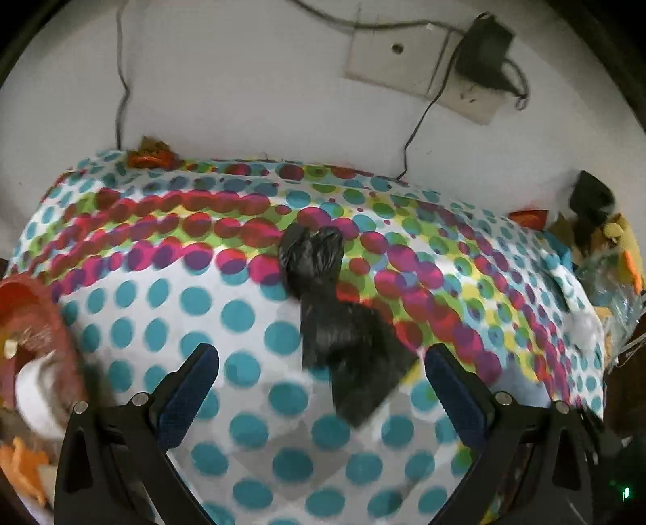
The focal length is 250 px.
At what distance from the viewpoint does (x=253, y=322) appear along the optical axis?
0.543ft

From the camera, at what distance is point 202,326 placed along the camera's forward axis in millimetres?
156

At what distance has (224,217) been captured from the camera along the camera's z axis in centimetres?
21.1

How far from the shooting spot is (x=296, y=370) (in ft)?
0.501

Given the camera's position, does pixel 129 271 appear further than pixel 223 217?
No

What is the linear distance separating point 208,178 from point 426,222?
0.246 meters

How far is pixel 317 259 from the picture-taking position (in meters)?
0.170

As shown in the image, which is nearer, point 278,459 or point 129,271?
point 278,459

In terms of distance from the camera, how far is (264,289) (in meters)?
0.180

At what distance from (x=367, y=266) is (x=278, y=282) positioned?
0.246 ft

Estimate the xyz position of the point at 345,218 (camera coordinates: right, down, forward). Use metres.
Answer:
(0.023, -0.053, 0.234)

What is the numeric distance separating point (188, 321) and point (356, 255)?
14.4cm

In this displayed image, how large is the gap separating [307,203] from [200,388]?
0.195m

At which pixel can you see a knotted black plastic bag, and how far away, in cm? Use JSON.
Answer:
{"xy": [335, 319], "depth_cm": 14.4}

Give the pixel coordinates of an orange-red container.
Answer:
(36,319)

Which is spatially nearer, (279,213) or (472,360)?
(472,360)

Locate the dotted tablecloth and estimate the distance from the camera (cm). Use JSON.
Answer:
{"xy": [170, 295], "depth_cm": 16.2}

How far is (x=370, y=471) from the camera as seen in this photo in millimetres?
120

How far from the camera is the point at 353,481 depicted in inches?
4.53

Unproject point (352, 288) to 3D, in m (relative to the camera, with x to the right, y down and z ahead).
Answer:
(0.024, 0.011, 0.193)
